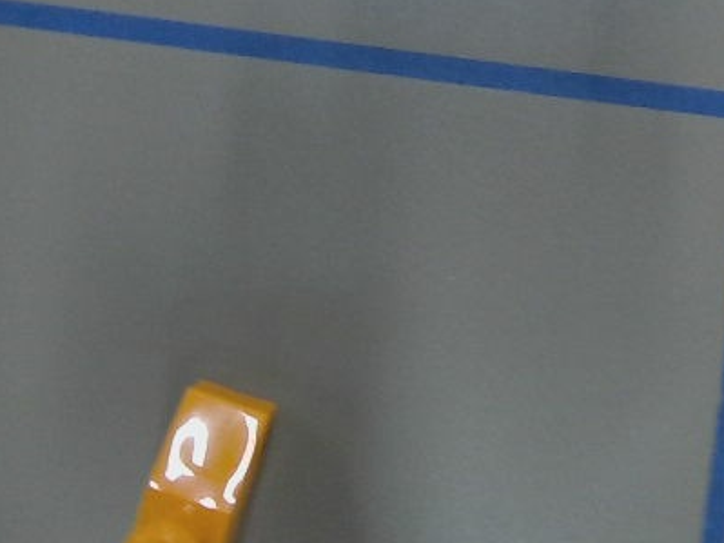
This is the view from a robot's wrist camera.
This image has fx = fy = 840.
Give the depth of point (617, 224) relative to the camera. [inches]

Its depth is about 12 in.

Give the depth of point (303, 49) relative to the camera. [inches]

Its depth is about 13 in.

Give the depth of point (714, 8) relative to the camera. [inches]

Its depth is about 12 in.

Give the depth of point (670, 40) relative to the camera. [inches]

Its depth is about 12 in.

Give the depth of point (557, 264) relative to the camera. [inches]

Its depth is about 12 in.

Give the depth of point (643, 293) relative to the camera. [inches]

Its depth is about 12 in.

